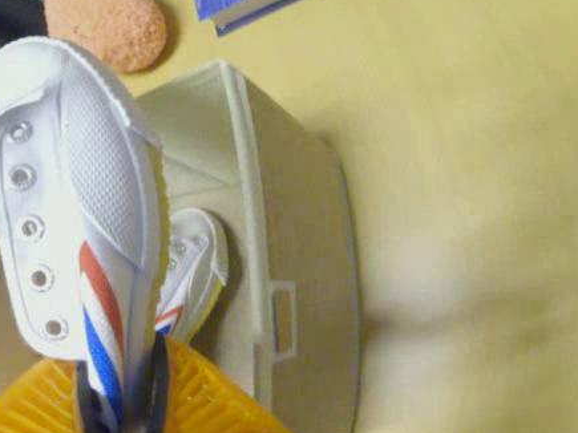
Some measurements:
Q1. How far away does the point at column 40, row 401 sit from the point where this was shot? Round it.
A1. Approx. 9cm

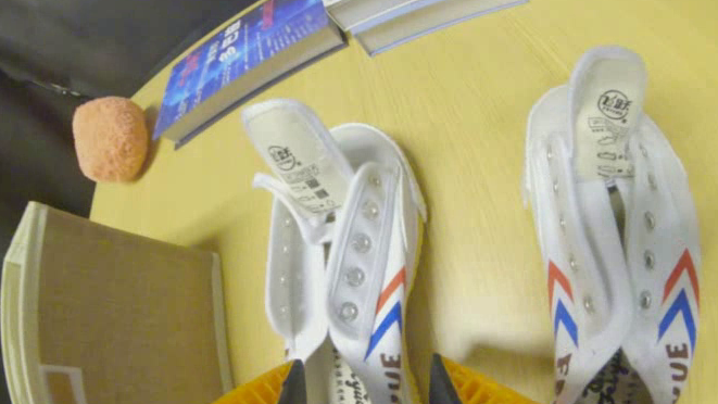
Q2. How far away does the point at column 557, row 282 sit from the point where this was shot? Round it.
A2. Approx. 13cm

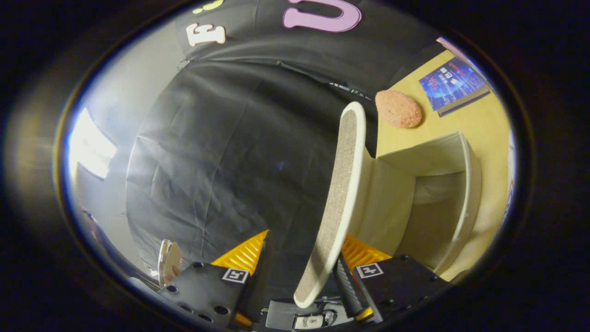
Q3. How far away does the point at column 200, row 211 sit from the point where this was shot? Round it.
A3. Approx. 55cm

